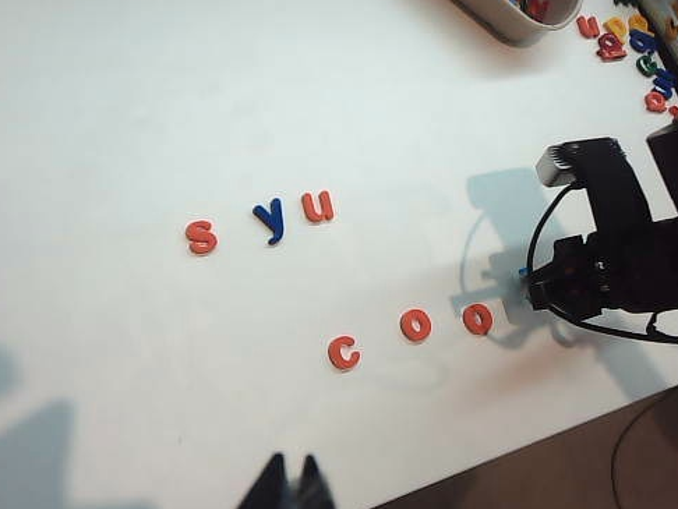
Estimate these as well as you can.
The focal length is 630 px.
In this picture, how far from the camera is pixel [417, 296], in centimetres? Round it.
51
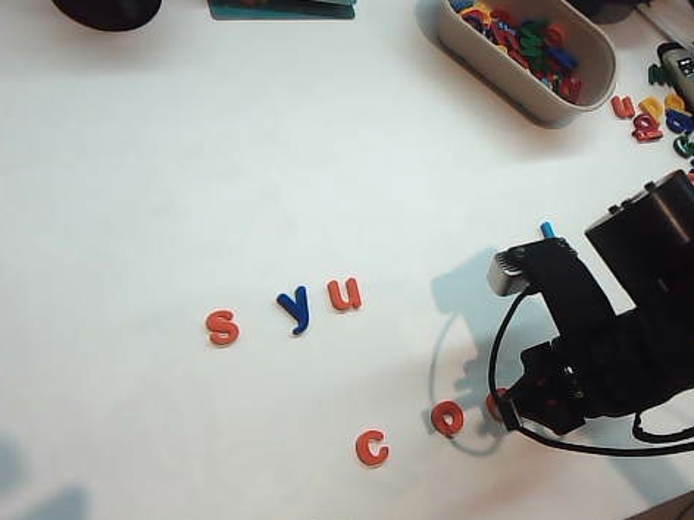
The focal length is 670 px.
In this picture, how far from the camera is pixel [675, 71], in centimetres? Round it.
72
